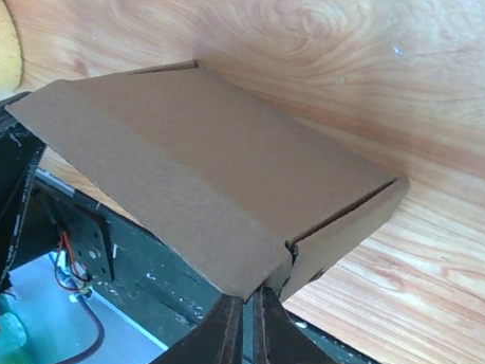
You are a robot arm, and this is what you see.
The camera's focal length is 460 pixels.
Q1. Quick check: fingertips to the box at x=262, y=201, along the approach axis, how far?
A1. 2.7 centimeters

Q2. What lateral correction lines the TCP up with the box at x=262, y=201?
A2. 1.1 centimeters to the right

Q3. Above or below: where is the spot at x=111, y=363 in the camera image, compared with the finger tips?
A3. below

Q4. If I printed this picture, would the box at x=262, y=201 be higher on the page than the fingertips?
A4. yes

